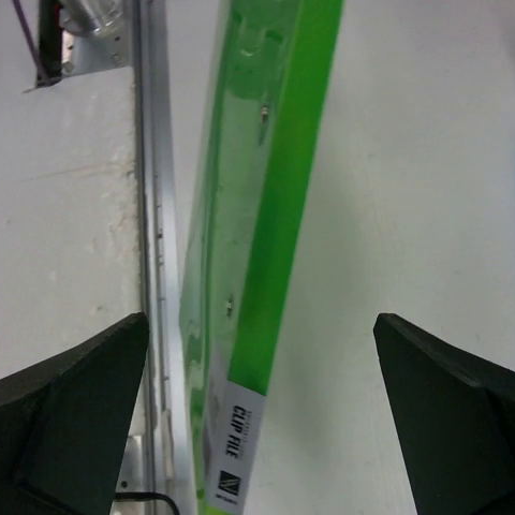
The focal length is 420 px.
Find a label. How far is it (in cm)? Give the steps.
Position in the image: (235, 439)
Edge pixels: (213, 444), (254, 452)
Size in pixels = √((254 − 213)² + (452 − 444)²) = 42 px
Physical size ≈ 1.9 cm
Distance from the camera = focal length × physical size / size in pixels = 420 × 1.9 / 42 = 19.0 cm
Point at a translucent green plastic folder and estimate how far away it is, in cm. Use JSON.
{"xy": [276, 43], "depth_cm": 15.6}
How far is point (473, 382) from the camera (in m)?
0.08
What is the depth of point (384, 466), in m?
0.36
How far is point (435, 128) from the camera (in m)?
0.43
